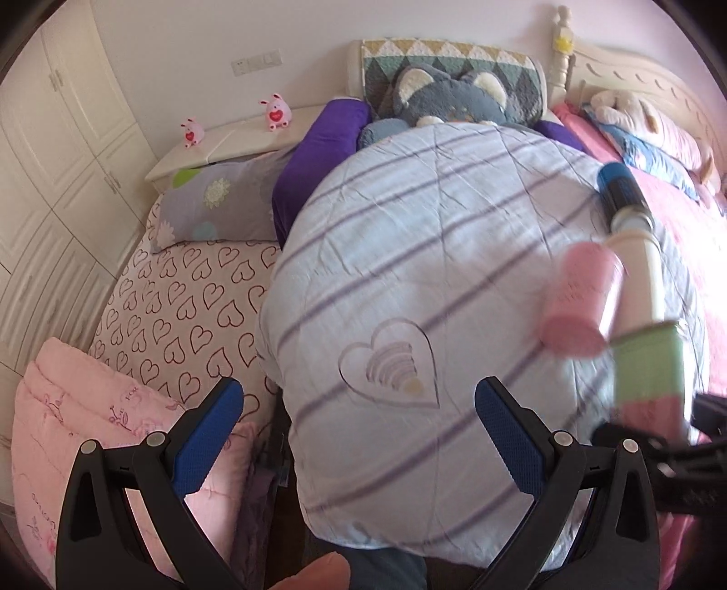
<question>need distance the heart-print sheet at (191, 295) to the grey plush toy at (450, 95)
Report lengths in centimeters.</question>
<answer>approximately 104.6 centimeters</answer>
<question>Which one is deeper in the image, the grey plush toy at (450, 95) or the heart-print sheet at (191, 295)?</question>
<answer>the heart-print sheet</answer>
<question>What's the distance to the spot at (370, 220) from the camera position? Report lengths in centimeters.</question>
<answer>approximately 25.8 centimeters</answer>
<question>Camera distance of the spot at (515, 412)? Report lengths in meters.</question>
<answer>approximately 0.078 meters</answer>
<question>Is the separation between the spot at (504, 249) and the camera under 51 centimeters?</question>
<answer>yes</answer>
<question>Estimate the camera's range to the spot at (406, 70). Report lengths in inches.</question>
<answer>approximately 27.2 inches</answer>
